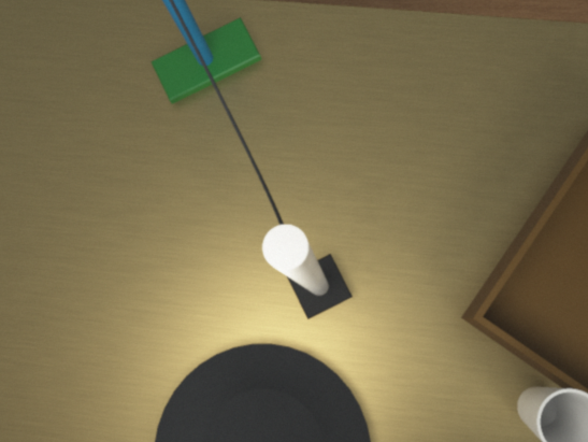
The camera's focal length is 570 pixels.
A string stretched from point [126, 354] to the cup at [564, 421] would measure 505 millimeters.
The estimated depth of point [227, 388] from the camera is 664 millimeters.
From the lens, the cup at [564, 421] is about 612 millimeters away.
